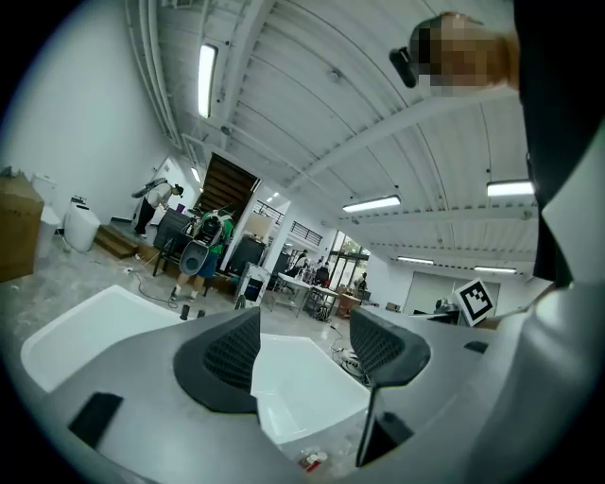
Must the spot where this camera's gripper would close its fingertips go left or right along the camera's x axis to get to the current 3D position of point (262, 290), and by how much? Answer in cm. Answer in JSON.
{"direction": "left", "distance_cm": 85.7}

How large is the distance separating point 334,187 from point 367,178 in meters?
0.83

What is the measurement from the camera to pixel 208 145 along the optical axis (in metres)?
2.38

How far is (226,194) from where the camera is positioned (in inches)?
150.61

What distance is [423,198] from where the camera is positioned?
200.9 centimetres

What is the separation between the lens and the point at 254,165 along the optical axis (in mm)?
2929

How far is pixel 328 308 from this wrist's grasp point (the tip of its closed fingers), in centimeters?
424.3

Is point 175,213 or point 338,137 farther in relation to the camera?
point 175,213

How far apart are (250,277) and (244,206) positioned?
2326mm

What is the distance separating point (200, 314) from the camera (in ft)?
2.23

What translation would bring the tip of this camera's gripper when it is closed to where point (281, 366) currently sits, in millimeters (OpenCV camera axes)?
(-146, 680, 550)

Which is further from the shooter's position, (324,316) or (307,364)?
(324,316)

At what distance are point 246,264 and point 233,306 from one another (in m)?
0.98

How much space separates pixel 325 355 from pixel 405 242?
426.1 centimetres

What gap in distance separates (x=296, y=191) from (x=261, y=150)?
4.278 feet

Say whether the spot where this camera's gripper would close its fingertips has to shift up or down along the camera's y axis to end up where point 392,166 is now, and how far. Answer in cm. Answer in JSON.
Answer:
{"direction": "up", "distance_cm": 114.0}

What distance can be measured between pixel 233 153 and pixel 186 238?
2.16 meters

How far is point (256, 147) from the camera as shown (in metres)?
2.54

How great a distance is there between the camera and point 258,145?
2.44 metres

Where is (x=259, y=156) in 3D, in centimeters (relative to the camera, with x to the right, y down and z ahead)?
(-100.6, -184.5, 280.4)

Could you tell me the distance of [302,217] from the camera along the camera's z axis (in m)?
5.21

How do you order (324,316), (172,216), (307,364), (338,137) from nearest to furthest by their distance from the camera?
(307,364), (338,137), (172,216), (324,316)

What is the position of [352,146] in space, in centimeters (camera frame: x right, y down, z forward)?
(61.5, -122.1, 162.7)

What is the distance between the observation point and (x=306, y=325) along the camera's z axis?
110.79 inches

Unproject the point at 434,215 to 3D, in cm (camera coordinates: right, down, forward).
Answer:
(242.7, -46.8, 211.8)

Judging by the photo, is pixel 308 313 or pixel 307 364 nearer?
pixel 307 364

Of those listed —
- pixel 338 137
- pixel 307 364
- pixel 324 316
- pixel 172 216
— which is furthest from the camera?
pixel 324 316
